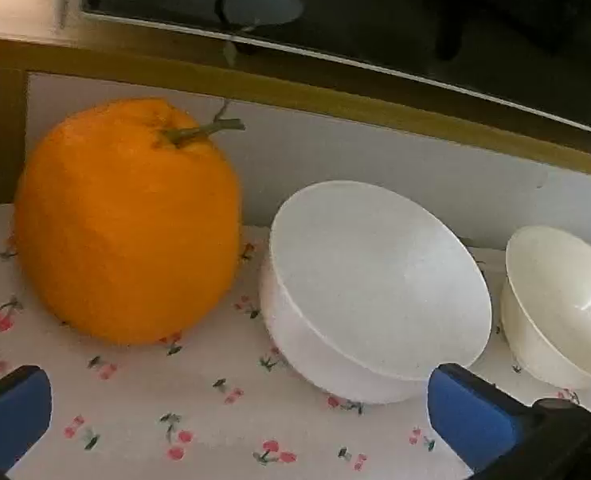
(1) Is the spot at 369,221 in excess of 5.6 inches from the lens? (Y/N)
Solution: Y.
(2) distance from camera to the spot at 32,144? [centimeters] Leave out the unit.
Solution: 28.2
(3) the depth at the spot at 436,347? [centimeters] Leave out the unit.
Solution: 26.3
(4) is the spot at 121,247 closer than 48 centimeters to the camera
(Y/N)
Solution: Y.
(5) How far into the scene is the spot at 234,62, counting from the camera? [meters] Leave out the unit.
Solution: 0.288
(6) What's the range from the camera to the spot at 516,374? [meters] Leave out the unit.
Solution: 0.321
